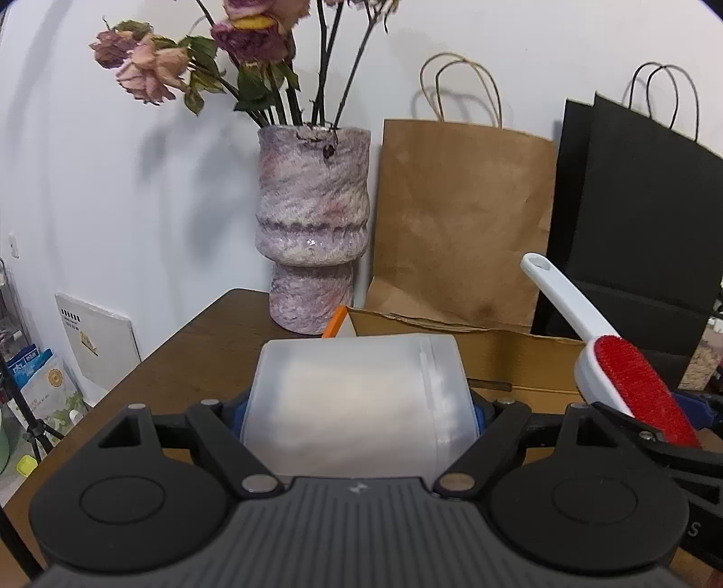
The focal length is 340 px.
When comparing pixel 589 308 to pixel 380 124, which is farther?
pixel 380 124

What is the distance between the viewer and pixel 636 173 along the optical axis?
0.244 m

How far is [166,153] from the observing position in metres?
0.472

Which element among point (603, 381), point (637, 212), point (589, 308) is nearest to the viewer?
point (603, 381)

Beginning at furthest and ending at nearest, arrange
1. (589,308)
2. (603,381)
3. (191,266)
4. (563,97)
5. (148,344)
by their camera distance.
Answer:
(148,344) > (191,266) > (563,97) > (589,308) > (603,381)

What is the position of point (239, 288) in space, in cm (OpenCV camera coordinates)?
(-20.5, -2.4, 54.7)

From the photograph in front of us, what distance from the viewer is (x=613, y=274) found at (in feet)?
0.948

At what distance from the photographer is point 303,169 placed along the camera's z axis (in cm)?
30.9

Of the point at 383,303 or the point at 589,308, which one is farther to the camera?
the point at 383,303

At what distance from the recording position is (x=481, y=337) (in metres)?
0.322

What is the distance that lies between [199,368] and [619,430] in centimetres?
36.1

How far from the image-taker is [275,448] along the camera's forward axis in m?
0.098

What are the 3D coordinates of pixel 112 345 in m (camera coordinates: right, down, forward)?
(-0.666, 0.117, 0.723)

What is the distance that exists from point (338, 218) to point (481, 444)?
29.8 cm

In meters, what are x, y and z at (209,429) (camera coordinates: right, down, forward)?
(-0.040, 0.034, 0.079)

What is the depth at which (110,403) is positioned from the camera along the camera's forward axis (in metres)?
0.261

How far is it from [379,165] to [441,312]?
196mm

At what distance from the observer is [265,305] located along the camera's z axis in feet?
1.534

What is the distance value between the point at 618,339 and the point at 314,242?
0.940 ft

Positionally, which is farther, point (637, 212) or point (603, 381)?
point (637, 212)

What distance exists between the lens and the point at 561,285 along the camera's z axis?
0.724 feet

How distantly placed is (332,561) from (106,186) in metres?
0.775

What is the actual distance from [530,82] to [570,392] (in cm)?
38.1
